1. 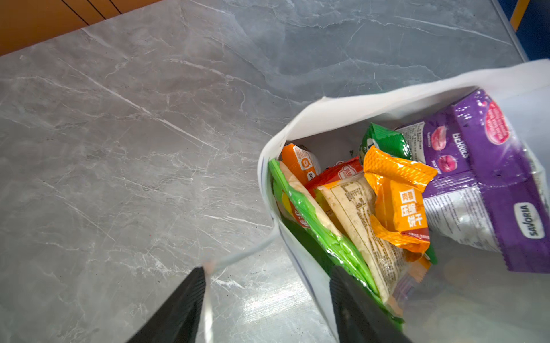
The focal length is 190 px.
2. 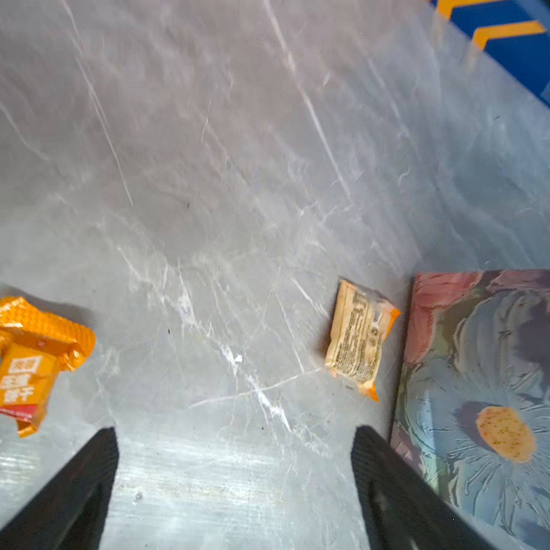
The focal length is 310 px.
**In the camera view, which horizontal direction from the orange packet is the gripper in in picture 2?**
right

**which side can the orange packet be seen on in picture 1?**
right

